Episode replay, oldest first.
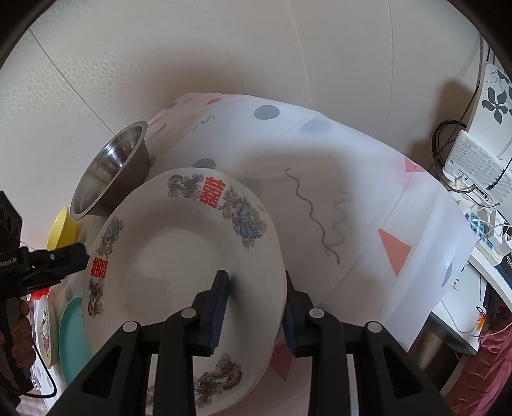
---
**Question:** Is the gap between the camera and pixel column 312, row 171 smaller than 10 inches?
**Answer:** Yes.

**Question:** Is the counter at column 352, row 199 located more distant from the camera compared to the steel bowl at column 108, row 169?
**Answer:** No.

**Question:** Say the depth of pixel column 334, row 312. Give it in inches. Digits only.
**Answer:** 4.0

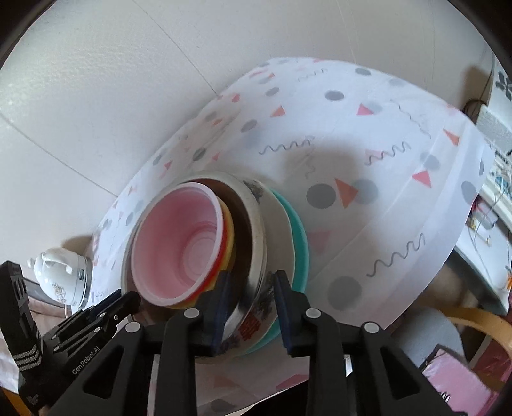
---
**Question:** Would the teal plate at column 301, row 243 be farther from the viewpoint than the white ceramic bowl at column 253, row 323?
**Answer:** Yes.

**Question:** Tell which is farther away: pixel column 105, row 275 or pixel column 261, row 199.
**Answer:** pixel column 105, row 275

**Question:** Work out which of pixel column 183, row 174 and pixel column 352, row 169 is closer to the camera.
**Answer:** pixel column 352, row 169

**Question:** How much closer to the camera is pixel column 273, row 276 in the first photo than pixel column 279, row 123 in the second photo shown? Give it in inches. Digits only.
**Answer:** 6.5

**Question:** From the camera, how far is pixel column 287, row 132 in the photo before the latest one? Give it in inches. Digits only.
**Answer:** 7.3

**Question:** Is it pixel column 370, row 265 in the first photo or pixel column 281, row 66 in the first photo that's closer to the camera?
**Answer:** pixel column 370, row 265 in the first photo

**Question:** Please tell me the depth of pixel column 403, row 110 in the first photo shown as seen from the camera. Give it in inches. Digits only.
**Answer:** 19.1

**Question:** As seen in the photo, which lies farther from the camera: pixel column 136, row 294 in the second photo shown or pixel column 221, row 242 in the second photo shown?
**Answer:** pixel column 136, row 294 in the second photo shown

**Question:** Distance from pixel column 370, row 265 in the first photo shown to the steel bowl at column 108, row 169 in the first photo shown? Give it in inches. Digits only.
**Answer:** 14.8

